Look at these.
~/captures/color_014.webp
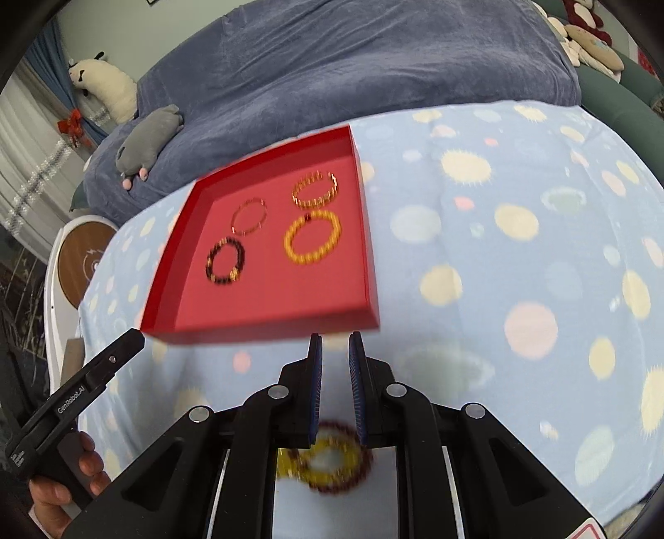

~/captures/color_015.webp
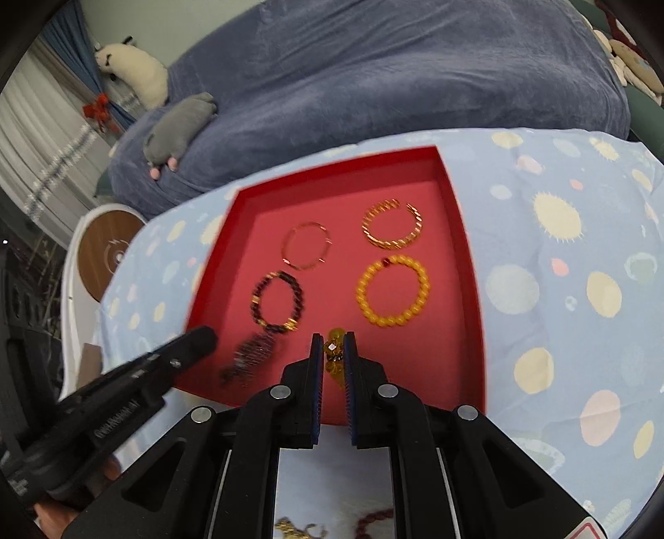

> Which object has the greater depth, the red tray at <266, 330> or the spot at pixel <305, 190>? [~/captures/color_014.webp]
I think the spot at pixel <305, 190>.
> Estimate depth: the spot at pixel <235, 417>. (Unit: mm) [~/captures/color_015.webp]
It's about 69 millimetres away.
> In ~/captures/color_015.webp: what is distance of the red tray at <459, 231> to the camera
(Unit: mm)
It's 172 millimetres away.
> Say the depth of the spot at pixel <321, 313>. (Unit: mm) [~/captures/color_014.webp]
157 millimetres.
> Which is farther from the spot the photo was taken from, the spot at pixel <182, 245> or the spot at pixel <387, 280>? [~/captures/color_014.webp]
The spot at pixel <182, 245> is further.
